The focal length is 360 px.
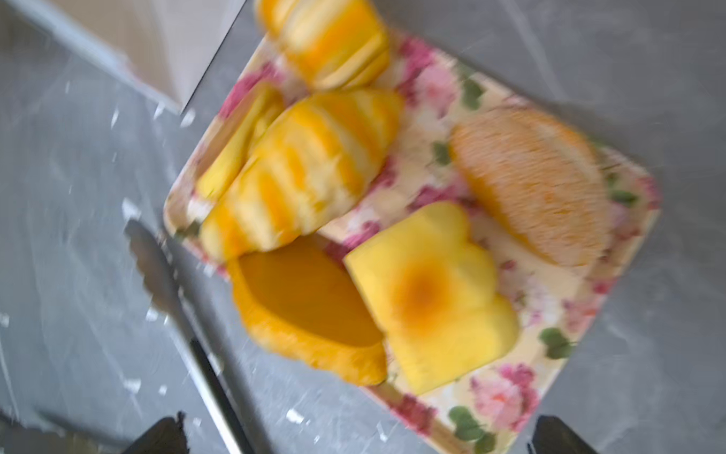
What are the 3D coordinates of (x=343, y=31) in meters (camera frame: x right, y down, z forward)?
(-0.011, -0.105, 0.210)

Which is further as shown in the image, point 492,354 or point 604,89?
point 604,89

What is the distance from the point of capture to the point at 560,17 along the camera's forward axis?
0.269 meters

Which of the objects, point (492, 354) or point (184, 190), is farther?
point (184, 190)

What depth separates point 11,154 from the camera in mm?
338

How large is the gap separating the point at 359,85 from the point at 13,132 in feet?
1.158

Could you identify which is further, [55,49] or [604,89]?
[55,49]

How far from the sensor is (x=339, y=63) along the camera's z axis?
0.716 feet

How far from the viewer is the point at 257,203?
20.7 cm

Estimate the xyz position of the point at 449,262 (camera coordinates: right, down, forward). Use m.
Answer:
(0.050, 0.019, 0.211)

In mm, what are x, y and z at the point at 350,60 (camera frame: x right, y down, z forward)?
(-8, -94, 220)

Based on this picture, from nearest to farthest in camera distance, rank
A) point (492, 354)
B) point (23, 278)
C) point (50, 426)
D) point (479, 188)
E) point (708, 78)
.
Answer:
1. point (492, 354)
2. point (479, 188)
3. point (708, 78)
4. point (50, 426)
5. point (23, 278)

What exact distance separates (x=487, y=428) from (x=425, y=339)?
0.300 ft

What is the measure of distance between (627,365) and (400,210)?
0.175 meters

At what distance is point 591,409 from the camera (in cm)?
24.1

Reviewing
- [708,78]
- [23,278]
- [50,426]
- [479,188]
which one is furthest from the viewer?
[23,278]

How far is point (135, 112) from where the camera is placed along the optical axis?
321mm

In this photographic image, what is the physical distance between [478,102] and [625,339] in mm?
179

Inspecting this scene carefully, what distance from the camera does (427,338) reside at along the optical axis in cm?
20.8

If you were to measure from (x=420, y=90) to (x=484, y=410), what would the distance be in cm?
21.7

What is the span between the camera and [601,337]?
9.68 inches

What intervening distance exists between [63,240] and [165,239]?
10.7 cm

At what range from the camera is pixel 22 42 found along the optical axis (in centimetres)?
34.3
